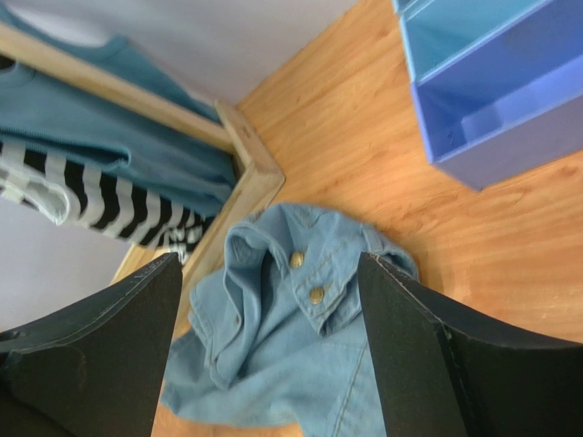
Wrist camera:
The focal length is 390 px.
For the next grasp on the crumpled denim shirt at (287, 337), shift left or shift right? right
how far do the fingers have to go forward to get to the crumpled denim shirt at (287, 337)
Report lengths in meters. 0.088 m
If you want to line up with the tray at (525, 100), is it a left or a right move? right
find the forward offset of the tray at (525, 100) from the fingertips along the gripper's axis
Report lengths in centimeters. 18.6 cm
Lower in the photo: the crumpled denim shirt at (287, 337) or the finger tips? the crumpled denim shirt at (287, 337)
